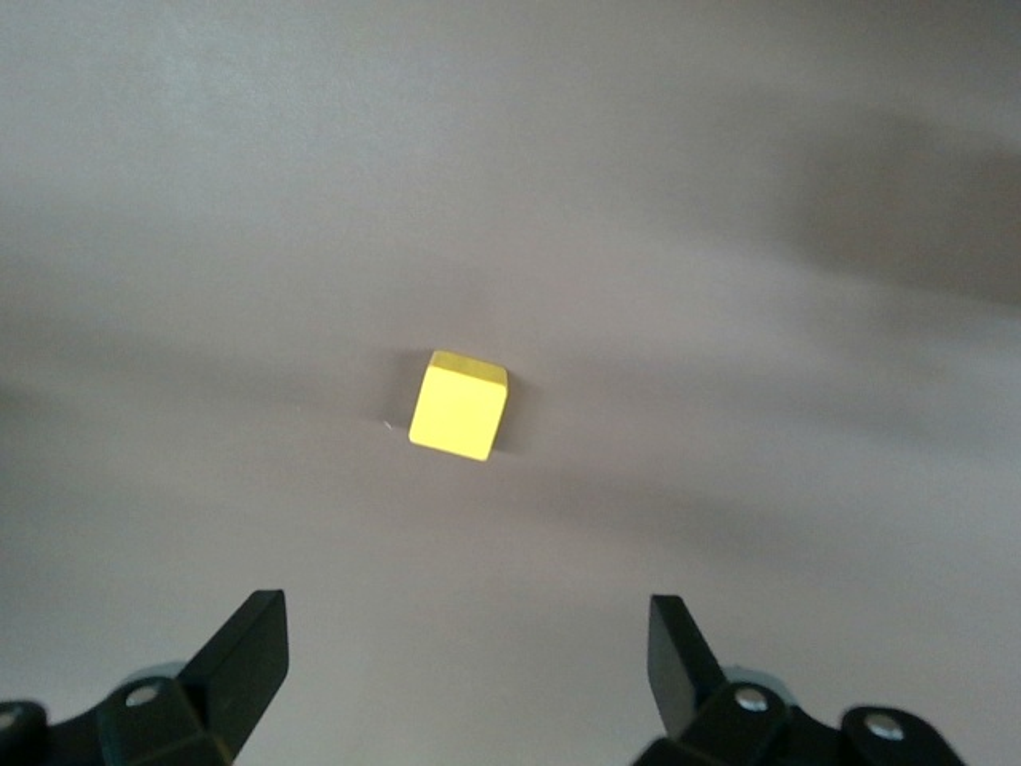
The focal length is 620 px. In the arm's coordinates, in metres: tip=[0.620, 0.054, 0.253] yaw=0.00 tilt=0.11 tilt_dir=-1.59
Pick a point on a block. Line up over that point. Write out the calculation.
Block: pixel (460, 406)
Spot straight below the gripper: (493, 403)
Gap right in the picture: about -0.020 m
Gap up in the picture: about -0.001 m
Picture right, in the arm's axes = (cos(yaw), sin(yaw)) = (cos(0.00), sin(0.00)) = (1.000, 0.000)
Picture up, in the arm's axes = (-sin(yaw), cos(yaw)) = (0.000, 1.000)
Move = gap right * picture right + gap up * picture up = -0.020 * (1.000, 0.000) + (-0.001) * (0.000, 1.000) = (-0.020, -0.001) m
New position = tip + move = (0.620, 0.054) + (-0.020, -0.001) = (0.600, 0.053) m
Length of the move = sqrt((-0.020)^2 + (-0.001)^2) = 0.02002 m
Lined up to begin with (within 0.02 m)? 0.02002 >= 0.02, so no
